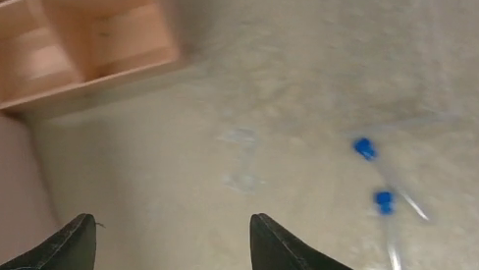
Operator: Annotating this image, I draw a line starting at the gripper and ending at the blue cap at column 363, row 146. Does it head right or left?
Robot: Right
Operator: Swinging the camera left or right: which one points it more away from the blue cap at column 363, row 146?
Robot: Left
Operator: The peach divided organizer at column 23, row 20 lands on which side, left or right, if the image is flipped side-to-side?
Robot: Right
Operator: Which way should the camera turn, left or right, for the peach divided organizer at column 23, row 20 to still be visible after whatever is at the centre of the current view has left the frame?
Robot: Left
